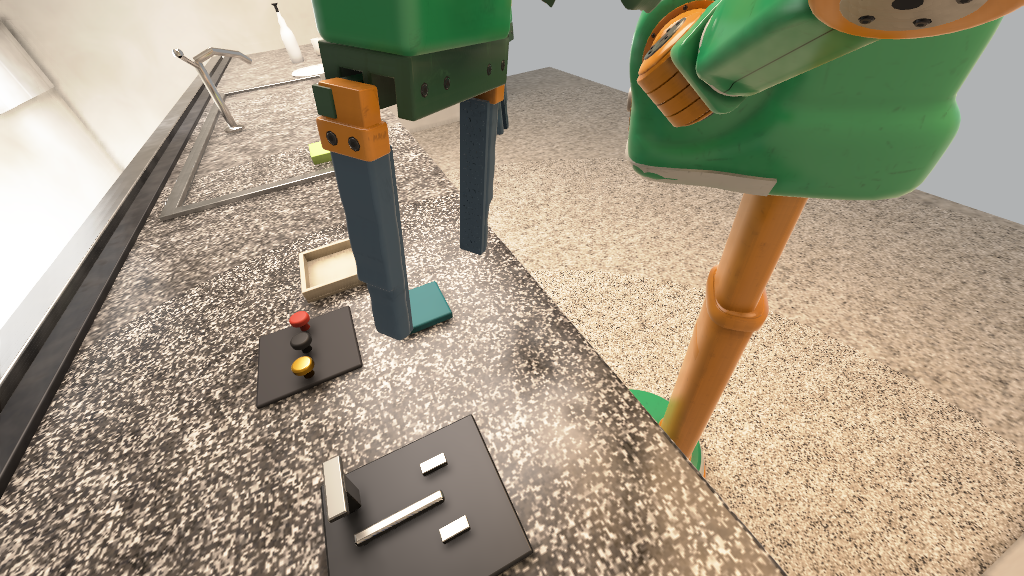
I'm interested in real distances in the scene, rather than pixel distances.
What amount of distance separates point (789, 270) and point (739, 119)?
6.226 ft

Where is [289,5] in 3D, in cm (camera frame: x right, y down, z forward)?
(-175.8, -223.2, 298.7)

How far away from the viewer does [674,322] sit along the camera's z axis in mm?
1734

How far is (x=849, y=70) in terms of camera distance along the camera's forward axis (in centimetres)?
35.3

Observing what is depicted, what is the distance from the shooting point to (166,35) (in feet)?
9.16

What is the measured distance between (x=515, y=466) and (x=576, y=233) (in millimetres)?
2023

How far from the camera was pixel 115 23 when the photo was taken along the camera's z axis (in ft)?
8.71

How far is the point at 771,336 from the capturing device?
162.7 centimetres

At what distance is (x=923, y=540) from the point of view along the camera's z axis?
3.496 ft

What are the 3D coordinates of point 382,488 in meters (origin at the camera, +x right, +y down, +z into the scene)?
(-0.138, 0.214, 0.403)

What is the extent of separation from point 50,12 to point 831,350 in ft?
16.19

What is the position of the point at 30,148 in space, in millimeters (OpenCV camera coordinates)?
(-2924, -847, 2296)

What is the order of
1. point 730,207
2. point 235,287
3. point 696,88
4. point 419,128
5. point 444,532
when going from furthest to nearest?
point 419,128 > point 730,207 > point 235,287 > point 444,532 > point 696,88

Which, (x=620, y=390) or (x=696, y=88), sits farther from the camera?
(x=620, y=390)

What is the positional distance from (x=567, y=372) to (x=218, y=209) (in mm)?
980

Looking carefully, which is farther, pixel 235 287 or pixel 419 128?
pixel 419 128

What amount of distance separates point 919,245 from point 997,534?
1.49 metres

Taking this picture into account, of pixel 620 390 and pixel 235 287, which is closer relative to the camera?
pixel 620 390

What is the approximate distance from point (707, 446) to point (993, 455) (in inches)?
34.16

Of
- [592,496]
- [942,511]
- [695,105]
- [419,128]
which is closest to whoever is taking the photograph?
[695,105]

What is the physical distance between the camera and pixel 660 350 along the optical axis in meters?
1.63

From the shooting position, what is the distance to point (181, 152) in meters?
1.30

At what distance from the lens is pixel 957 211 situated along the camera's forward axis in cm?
214.6
